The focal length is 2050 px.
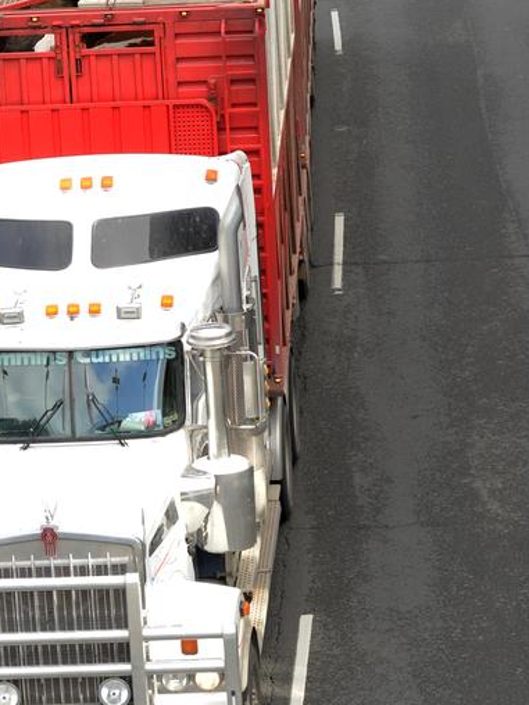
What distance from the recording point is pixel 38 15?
703 inches

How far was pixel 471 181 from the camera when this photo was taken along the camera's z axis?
1095 inches

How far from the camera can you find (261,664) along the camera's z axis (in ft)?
54.3

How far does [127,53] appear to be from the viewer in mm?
17626

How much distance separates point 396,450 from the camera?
20492 mm

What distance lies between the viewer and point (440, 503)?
19.3 m

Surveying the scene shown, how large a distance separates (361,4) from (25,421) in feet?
72.8

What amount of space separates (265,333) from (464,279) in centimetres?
665

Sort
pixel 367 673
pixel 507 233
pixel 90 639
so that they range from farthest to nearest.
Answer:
1. pixel 507 233
2. pixel 367 673
3. pixel 90 639

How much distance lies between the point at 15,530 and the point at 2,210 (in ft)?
10.8

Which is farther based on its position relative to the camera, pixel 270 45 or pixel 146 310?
pixel 270 45

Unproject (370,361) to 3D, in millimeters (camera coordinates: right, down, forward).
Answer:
(1158, 98, 22625)

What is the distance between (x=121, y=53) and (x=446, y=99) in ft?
46.3

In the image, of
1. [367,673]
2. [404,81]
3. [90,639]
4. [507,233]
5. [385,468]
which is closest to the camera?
[90,639]

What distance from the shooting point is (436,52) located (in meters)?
33.3

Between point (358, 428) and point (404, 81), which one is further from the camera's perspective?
point (404, 81)

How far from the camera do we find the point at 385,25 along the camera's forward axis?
34.8m

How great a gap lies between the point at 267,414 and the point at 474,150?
13379 mm

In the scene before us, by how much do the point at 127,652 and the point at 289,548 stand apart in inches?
190

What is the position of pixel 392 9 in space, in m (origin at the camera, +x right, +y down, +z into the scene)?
(2.23, -5.99, 35.66)

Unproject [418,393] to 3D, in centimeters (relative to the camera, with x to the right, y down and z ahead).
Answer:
(163, 43, 2178)

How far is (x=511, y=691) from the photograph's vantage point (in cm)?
1601
